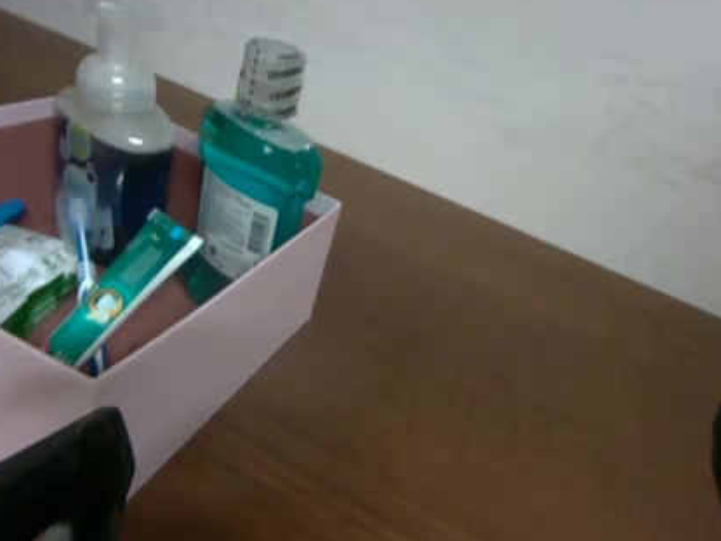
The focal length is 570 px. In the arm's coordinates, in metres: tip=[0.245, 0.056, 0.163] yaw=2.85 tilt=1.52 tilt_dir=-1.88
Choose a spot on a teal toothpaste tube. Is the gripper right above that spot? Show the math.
Teal toothpaste tube: pixel (165, 244)
Spot straight below the gripper: below the picture
Offset right in the picture ≈ -0.107 m
Offset up in the picture ≈ 0.216 m
Picture right, in the arm's axes = (cos(yaw), sin(yaw)) = (cos(2.85), sin(2.85)) = (-0.958, 0.287)
Picture up, in the arm's axes = (-sin(yaw), cos(yaw)) = (-0.287, -0.958)
Move = offset right × picture right + offset up × picture up = -0.107 × (-0.958, 0.287) + 0.216 × (-0.287, -0.958) = (0.041, -0.238) m
Target = tip + move = (0.245, 0.056) + (0.041, -0.238) = (0.286, -0.182) m
Distance to move = √(0.041² + (-0.238)²) = 0.242 m
Lined up (within 0.02 m)? 0.242 ≥ 0.02, so no
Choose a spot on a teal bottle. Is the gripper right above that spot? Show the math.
Teal bottle: pixel (261, 157)
Spot straight below the gripper: below the picture
Offset right in the picture ≈ -0.064 m
Offset up in the picture ≈ 0.213 m
Picture right, in the arm's axes = (cos(yaw), sin(yaw)) = (cos(2.85), sin(2.85)) = (-0.958, 0.287)
Picture up, in the arm's axes = (-sin(yaw), cos(yaw)) = (-0.287, -0.958)
Move = offset right × picture right + offset up × picture up = -0.064 × (-0.958, 0.287) + 0.213 × (-0.287, -0.958) = (0.000, -0.222) m
Target = tip + move = (0.245, 0.056) + (0.000, -0.222) = (0.245, -0.166) m
Distance to move = √(0.000² + (-0.222)²) = 0.222 m
Lined up (within 0.02 m)? 0.222 ≥ 0.02, so no
